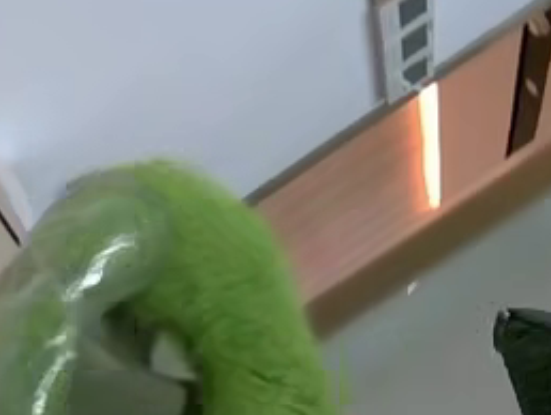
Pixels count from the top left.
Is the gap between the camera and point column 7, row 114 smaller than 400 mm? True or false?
false
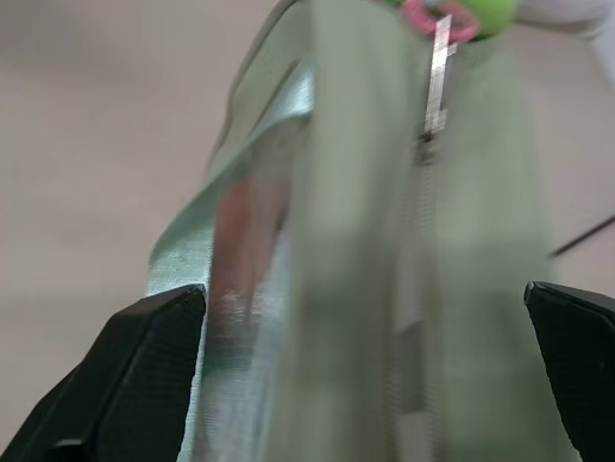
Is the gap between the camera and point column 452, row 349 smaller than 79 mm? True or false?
false
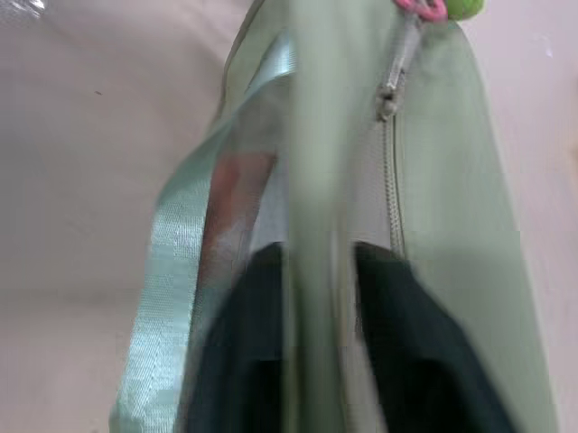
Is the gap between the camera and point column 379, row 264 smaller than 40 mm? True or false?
false
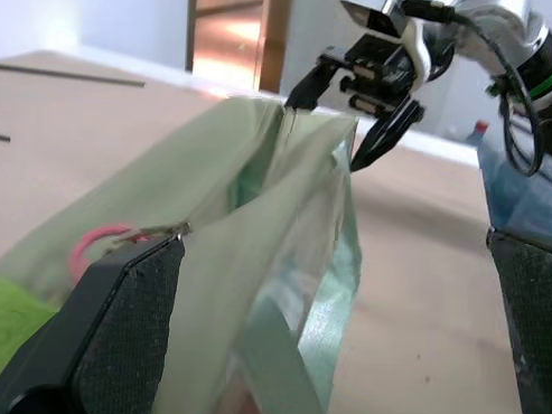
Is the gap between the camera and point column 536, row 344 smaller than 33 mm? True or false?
false
